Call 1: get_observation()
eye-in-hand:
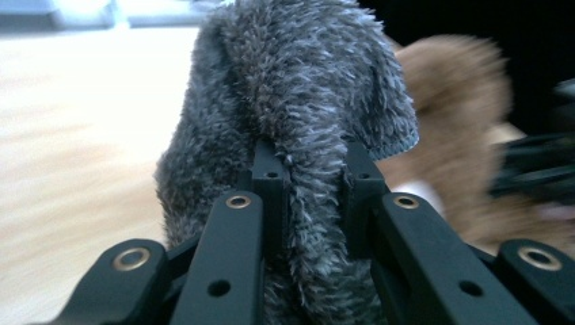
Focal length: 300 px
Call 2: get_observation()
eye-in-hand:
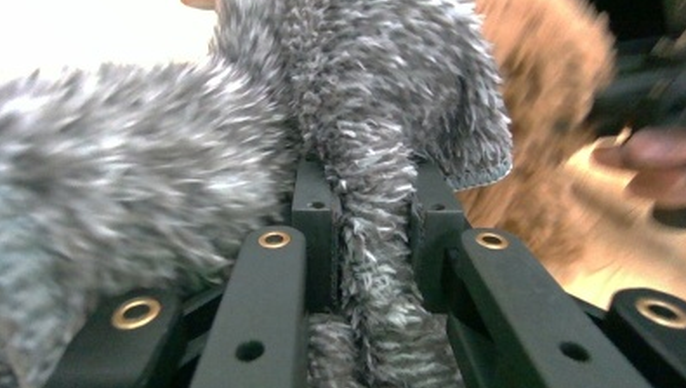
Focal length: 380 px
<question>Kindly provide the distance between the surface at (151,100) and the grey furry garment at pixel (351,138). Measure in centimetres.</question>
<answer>~4.6 centimeters</answer>
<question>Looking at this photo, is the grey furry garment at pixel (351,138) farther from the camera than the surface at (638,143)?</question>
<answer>Nope</answer>
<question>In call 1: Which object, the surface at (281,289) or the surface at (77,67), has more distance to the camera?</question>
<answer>The surface at (77,67)</answer>
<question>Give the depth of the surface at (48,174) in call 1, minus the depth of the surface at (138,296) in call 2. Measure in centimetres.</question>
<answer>17.1 centimeters</answer>
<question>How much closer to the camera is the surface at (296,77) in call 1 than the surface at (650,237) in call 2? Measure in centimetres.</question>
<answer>18.2 centimeters</answer>
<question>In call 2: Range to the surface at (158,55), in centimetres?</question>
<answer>~31.5 centimeters</answer>
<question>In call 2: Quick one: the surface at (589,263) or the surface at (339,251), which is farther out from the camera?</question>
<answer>The surface at (589,263)</answer>
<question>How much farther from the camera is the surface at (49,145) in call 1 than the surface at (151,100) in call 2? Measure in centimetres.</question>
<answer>16.8 centimeters</answer>
